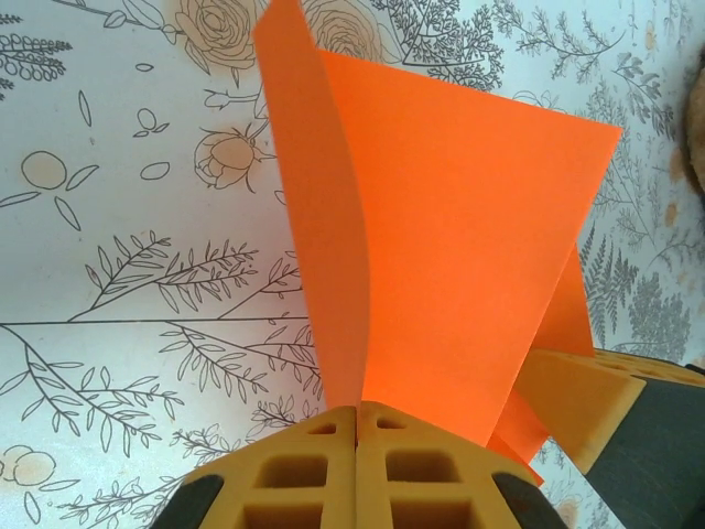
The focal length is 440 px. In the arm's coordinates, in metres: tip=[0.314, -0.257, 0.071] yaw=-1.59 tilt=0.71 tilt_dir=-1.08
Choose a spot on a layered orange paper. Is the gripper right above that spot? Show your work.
Layered orange paper: at (438, 197)
Going straight down, the gripper lands at: (243, 354)
Offset right in the picture ≈ 0.021 m
Offset up in the picture ≈ 0.048 m
Picture right, in the arm's axes = (cos(yaw), sin(yaw)) = (cos(-1.59), sin(-1.59)) = (-0.019, -1.000)
Picture up, in the arm's axes = (-sin(yaw), cos(yaw)) = (1.000, -0.019)
Move = offset right × picture right + offset up × picture up = 0.021 × (-0.019, -1.000) + 0.048 × (1.000, -0.019) = (0.048, -0.022) m
Goal = tip + move = (0.314, -0.257) + (0.048, -0.022) = (0.362, -0.279) m
Length of the move = √(0.048² + (-0.022)²) = 0.053 m
Lined up (within 0.02 m)? 0.053 ≥ 0.02, so no
